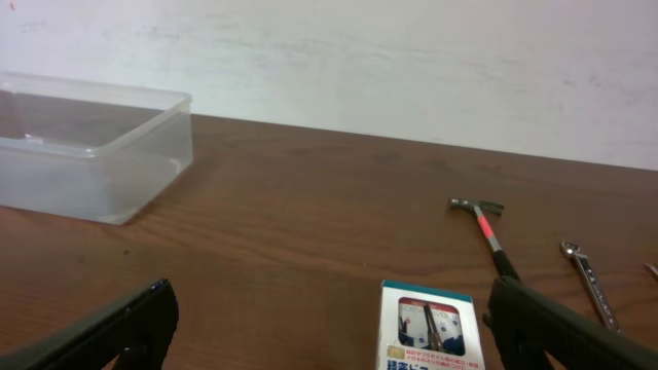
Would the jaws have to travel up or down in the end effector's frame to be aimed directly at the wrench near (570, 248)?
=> Move the gripper down.
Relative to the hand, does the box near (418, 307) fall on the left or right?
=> For the box near (418, 307), it's right.
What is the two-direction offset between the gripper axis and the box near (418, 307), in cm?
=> Go 7.6 centimeters right and 13.6 centimeters down.
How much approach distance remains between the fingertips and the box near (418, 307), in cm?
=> Estimated 13.5 centimeters.
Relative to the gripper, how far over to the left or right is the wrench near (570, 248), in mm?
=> My estimate is 273 millimeters right.
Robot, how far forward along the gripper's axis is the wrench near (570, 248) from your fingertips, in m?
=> Approx. 0.239 meters.
